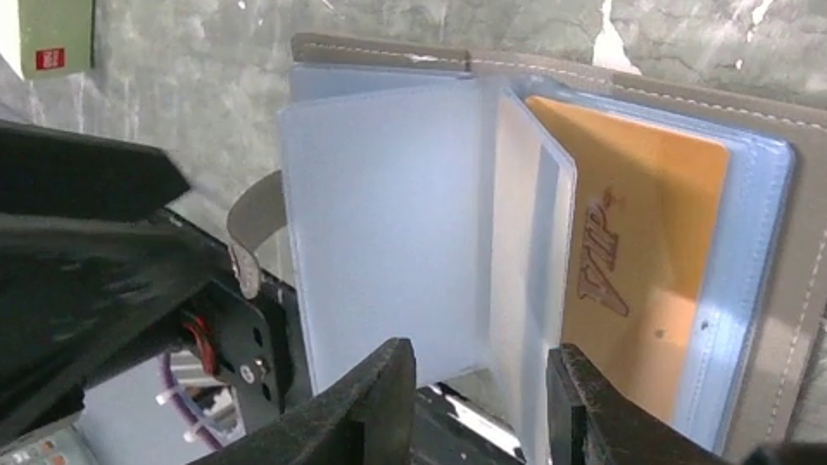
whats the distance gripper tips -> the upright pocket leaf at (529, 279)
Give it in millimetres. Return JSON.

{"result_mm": 22}

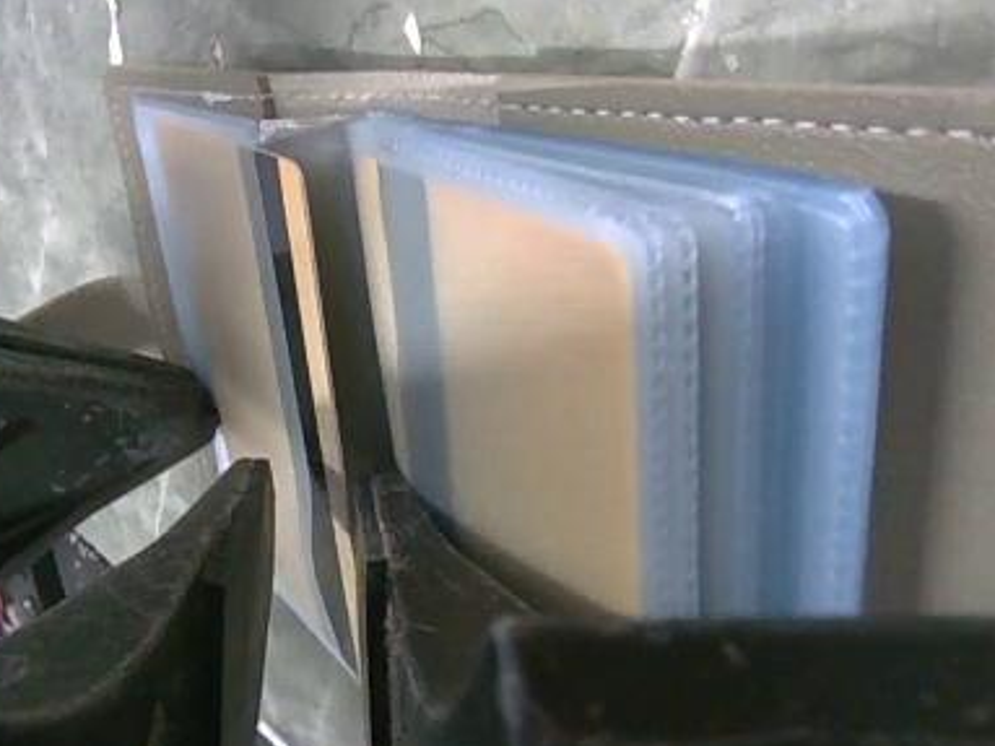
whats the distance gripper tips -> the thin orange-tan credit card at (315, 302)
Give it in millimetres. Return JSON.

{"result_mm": 28}

